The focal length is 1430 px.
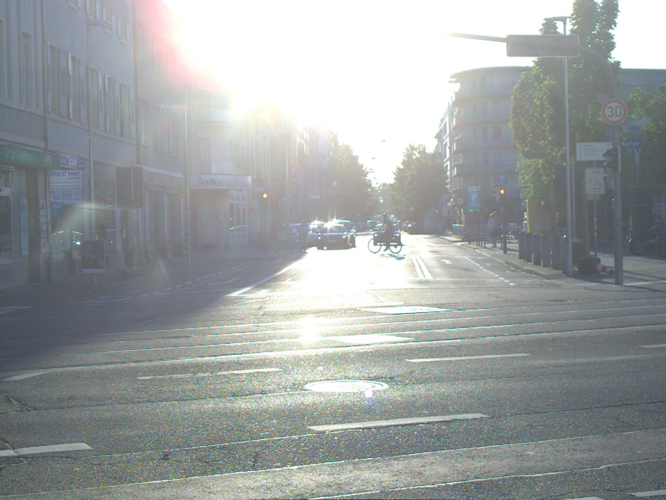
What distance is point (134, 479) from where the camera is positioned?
8.75m

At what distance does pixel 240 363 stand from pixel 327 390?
239 centimetres

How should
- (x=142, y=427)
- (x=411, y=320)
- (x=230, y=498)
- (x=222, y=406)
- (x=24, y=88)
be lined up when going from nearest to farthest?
(x=230, y=498)
(x=142, y=427)
(x=222, y=406)
(x=411, y=320)
(x=24, y=88)

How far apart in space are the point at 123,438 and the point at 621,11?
3463 cm

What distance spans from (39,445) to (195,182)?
194ft

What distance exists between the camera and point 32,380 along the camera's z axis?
1405 cm

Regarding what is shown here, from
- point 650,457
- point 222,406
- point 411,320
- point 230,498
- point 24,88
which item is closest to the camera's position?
point 230,498

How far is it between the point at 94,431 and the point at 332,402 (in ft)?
7.31

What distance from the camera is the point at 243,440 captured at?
1018 centimetres

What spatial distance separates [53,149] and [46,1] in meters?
4.72

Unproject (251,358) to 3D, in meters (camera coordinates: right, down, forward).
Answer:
(-0.90, 1.20, 15.84)

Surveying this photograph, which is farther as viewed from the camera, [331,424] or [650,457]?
[331,424]

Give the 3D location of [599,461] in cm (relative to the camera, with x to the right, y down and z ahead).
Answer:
(171, 135, 917)

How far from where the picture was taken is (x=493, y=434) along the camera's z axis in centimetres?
1024

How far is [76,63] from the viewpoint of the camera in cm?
4418

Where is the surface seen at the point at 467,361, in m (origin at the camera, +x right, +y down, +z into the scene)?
(1.42, 1.18, 15.13)

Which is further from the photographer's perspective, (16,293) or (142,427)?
(16,293)

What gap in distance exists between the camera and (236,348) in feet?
56.8

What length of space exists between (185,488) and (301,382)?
5329mm

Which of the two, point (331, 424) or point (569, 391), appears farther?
point (569, 391)

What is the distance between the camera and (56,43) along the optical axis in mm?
41941

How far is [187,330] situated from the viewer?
2039 cm

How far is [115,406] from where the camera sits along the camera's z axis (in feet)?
39.7
